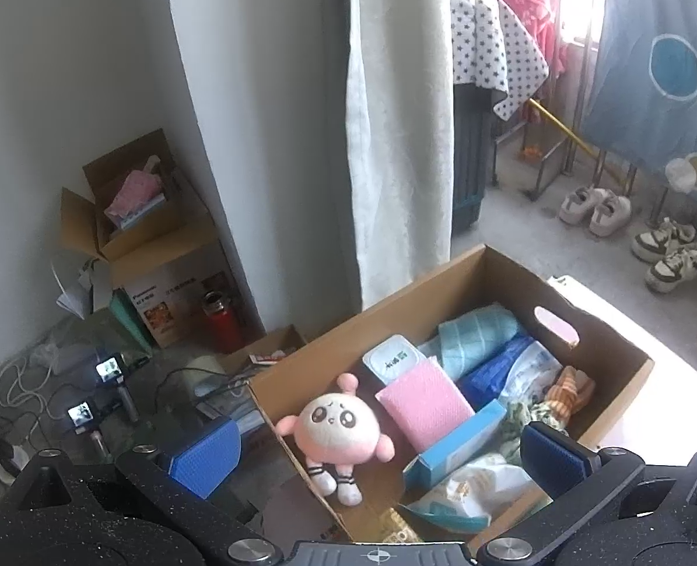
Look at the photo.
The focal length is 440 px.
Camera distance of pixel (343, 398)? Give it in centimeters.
46.8 cm

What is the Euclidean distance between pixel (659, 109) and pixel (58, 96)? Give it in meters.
1.819 m

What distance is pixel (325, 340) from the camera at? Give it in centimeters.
47.8 cm

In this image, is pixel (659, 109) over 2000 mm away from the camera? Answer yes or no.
No

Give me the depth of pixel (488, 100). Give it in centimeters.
107.2 cm

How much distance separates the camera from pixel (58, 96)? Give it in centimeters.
93.9 cm

